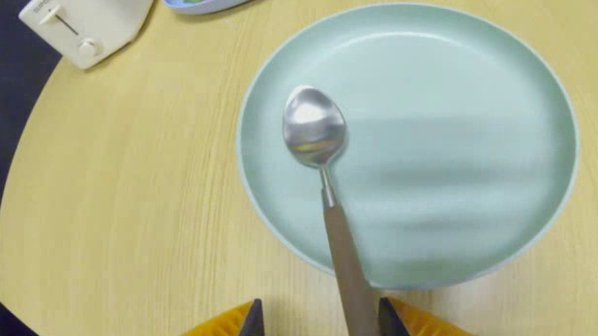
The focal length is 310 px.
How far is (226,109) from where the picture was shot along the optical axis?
0.237m

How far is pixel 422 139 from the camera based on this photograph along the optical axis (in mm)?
177

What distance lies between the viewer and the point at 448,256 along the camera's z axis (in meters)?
0.140

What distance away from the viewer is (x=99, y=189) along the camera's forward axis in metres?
0.251

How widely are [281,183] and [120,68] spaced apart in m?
0.312

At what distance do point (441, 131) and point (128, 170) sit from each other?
250 millimetres

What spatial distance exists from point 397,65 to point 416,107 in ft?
0.141

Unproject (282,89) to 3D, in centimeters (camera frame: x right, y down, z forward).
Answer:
(-1.2, -6.2, 21.0)

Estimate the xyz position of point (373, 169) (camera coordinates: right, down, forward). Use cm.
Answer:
(4.3, 0.1, 17.8)

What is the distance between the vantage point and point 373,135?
18.8 centimetres

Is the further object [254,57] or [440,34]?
[254,57]

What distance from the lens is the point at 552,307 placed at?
0.368 feet

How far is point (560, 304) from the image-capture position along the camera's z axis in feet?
0.362

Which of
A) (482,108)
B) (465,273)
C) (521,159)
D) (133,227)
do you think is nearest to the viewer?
(465,273)

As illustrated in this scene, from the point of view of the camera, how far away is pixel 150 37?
0.345 meters

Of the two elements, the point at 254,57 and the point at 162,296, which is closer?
the point at 162,296

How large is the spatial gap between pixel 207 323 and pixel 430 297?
0.112 metres
